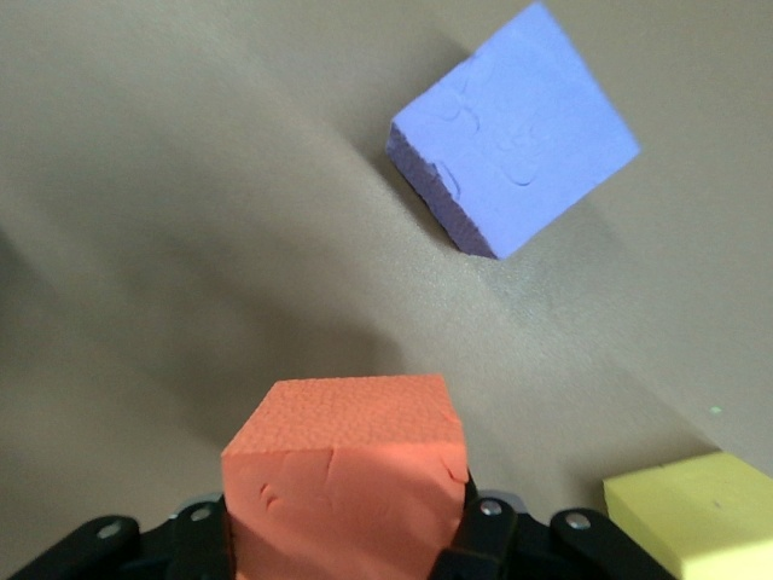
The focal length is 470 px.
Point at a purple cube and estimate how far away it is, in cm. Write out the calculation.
Pixel: (512, 127)
Edge pixels: (455, 67), (565, 209)
Span in the image = √((565 − 455)² + (209 − 67)²) = 180 px
Actual span ≈ 5.7 cm
Depth = focal length × actual span ÷ span in the image = 470 × 5.7 ÷ 180 = 14.9 cm
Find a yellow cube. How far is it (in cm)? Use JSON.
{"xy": [701, 521], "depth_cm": 18.5}
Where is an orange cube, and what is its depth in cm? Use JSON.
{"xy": [344, 467], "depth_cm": 10.8}
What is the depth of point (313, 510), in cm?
10.8
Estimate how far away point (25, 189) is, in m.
0.20
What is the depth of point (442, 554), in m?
0.09
